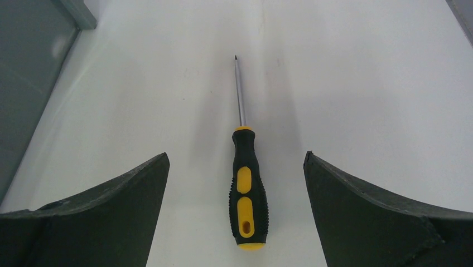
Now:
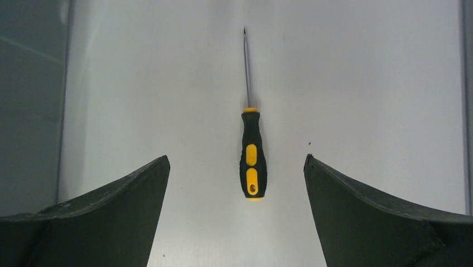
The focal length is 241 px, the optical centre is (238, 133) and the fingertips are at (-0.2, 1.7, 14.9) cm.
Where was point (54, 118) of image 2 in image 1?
[15, 148]
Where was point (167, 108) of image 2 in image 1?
[145, 137]
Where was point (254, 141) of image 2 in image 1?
[248, 164]
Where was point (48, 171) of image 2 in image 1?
out of view
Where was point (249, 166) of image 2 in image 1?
[241, 195]
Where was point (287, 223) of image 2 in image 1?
out of view
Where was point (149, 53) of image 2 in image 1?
[135, 83]
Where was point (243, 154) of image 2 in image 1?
[234, 182]
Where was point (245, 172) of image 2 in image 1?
[236, 204]
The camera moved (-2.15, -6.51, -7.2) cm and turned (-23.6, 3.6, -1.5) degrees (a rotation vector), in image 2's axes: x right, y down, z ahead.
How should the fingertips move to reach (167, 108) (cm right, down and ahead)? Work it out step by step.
In image 1: (145, 137)
Lens distortion: small
With the camera's turn undone = (145, 137) rotated by (23.6, -3.6, 1.5) degrees = (119, 28)
Disparity in y = 28 - 108 = -80 px
Pixels from centre = 28 - 133 = -105 px
Depth = (focal length * move down - pixels from centre * move ahead) / disparity = (241 * (-6.51) - (-105) * (-7.2)) / (-80) = (-1568.91 - 756) / (-80) = -2324.91 / (-80) = 29.1 cm
Right of the camera ~ -8.7 cm
Down from the camera ~ -3.1 cm
Offset = (right, down, depth) - fingertips = (-8.7, -3.1, 29.1) - (-0.2, 1.7, 14.9) = (-8.5, -4.8, 14.2) cm
Would closing now pinch that exact spot? no
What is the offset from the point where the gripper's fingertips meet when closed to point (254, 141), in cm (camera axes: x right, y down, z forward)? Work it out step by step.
In image 1: (248, 164)
Lens distortion: small
With the camera's turn undone = (248, 164) rotated by (23.6, -3.6, 1.5) degrees = (233, 63)
Disparity in y = 63 - 141 = -78 px
Pixels from centre = 63 - 133 = -70 px
Depth = (focal length * move down - pixels from centre * move ahead) / disparity = (241 * (-6.51) - (-70) * (-7.2)) / (-78) = (-1568.91 - 504) / (-78) = -2072.91 / (-78) = 26.6 cm
Right of the camera = (x - centre x) * depth / focal length = (254 - 238) * 26.6 / 241 = 1.8 cm
Down from the camera = (y - centre y) * depth / focal length = (141 - 133) * 26.6 / 241 = 0.9 cm
Offset = (right, down, depth) - fingertips = (1.8, 0.9, 26.6) - (-0.2, 1.7, 14.9) = (2.0, -0.8, 11.7) cm
Would closing now pinch that exact spot? no
